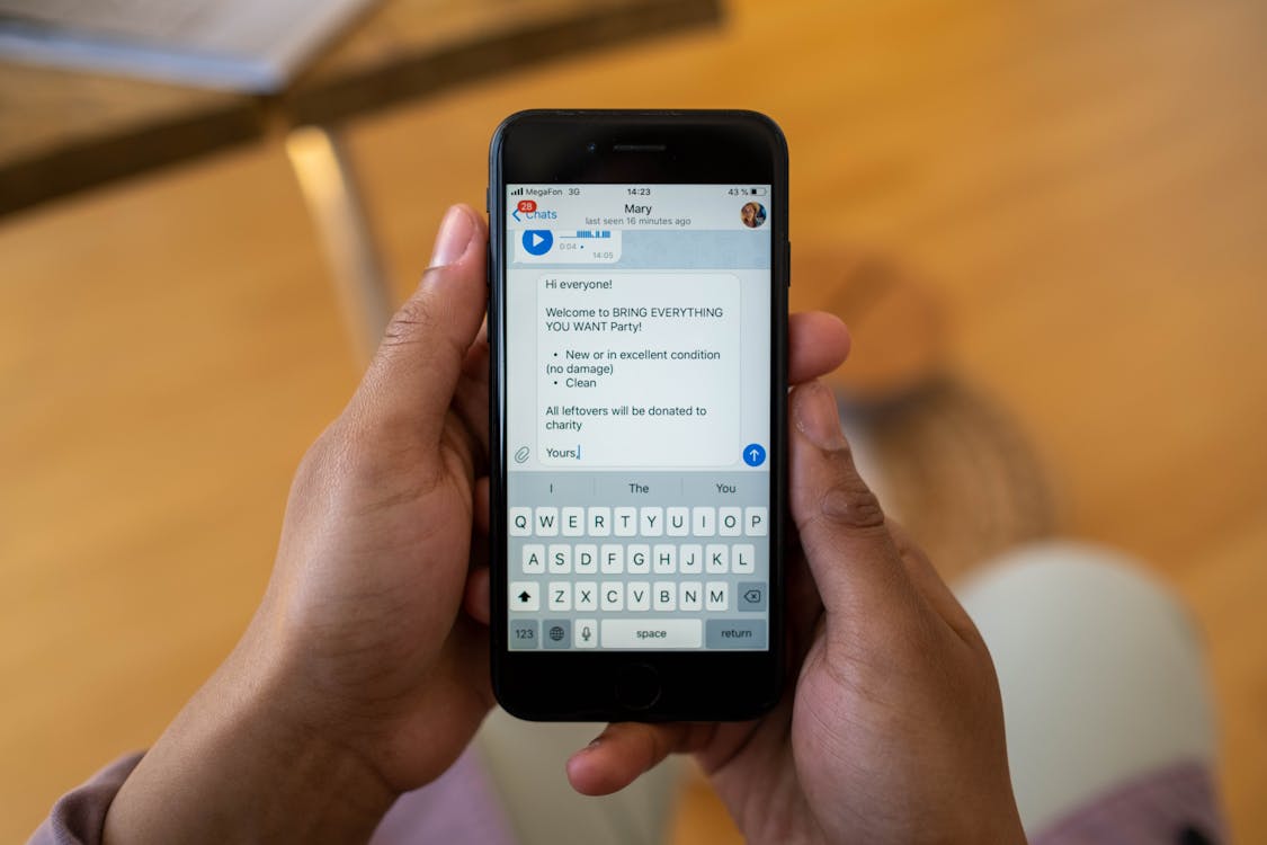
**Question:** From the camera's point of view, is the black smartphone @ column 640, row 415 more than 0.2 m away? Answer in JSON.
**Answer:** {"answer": true}

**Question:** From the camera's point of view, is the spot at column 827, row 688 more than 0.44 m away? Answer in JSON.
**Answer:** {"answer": false}

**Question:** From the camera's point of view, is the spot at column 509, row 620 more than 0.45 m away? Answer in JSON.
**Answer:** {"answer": false}

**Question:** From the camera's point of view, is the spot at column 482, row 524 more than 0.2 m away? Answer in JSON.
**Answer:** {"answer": true}

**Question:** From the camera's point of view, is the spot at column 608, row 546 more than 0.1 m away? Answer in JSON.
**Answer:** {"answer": true}

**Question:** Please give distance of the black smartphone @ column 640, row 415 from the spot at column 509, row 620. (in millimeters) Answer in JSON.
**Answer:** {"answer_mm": 55}

